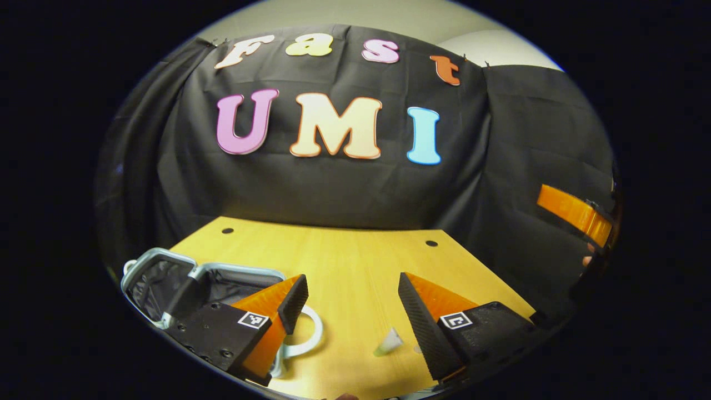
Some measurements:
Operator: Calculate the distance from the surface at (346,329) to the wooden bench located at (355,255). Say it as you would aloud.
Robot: Thirty-one centimetres
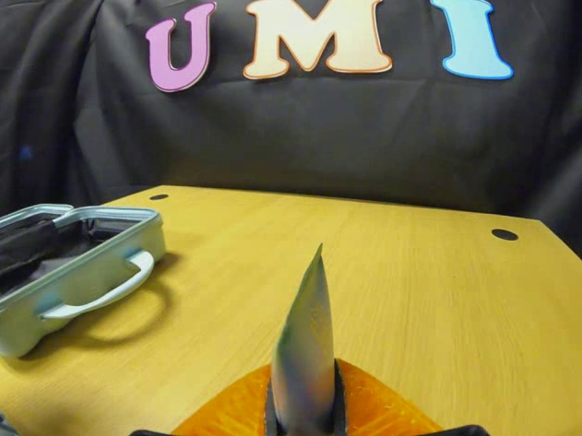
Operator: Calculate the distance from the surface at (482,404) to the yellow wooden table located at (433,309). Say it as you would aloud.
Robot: Fifteen centimetres
